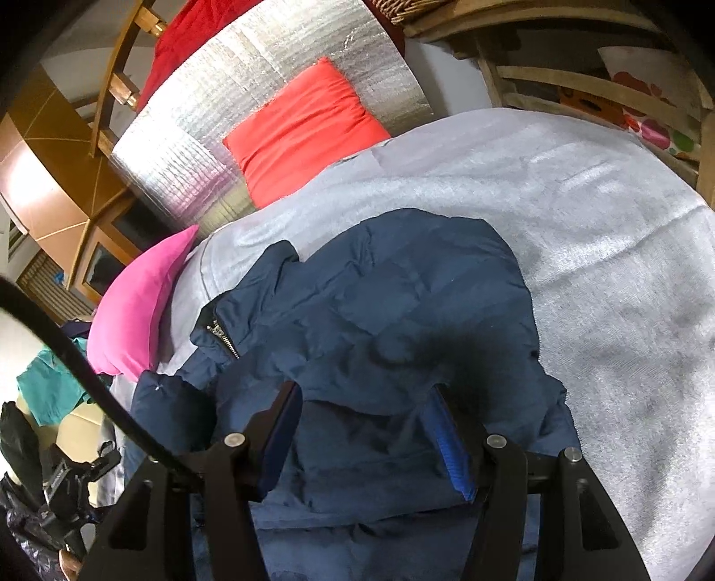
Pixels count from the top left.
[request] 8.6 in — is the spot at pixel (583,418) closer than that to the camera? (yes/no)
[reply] Yes
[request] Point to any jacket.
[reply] (401,278)
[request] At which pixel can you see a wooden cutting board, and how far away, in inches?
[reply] There isn't a wooden cutting board in this view.
